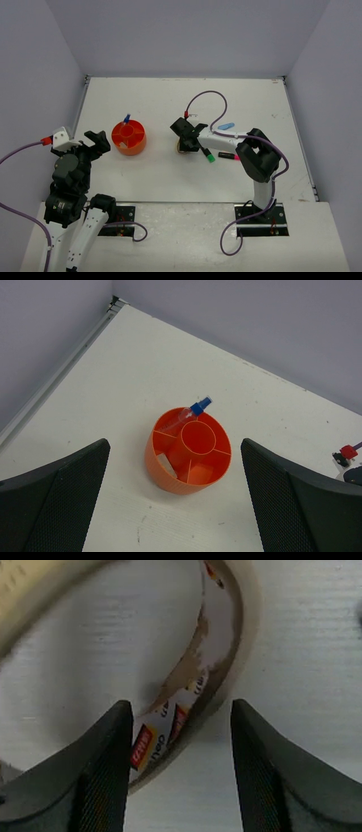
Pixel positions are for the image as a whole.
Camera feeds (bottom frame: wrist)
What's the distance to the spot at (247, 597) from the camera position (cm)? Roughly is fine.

The depth is 13 centimeters.

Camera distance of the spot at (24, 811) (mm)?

The camera is 71 millimeters from the spot at (24, 811).

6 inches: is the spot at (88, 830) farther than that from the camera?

no

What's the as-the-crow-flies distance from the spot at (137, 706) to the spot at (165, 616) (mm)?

~33 millimeters

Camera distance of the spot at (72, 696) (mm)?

Looks like 163 millimeters.

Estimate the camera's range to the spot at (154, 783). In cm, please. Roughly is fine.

I'd estimate 18 centimeters.

